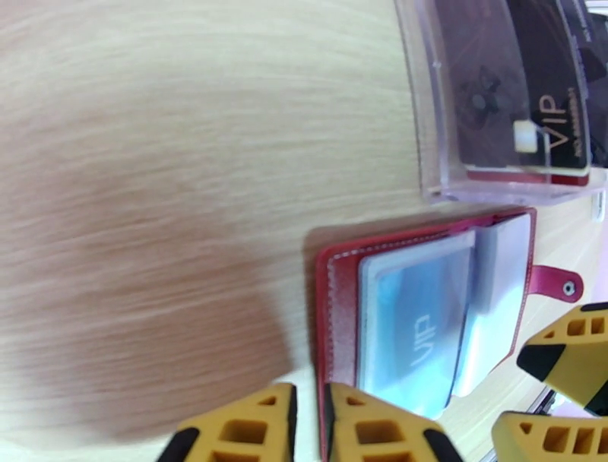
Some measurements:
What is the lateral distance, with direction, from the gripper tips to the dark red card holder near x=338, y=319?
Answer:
Right: 0.7 cm
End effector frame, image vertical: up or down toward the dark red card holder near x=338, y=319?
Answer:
Up
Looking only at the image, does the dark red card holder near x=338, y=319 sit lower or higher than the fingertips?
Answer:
Higher
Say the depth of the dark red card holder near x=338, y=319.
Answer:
9.9 cm
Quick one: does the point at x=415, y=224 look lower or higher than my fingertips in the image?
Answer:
Higher
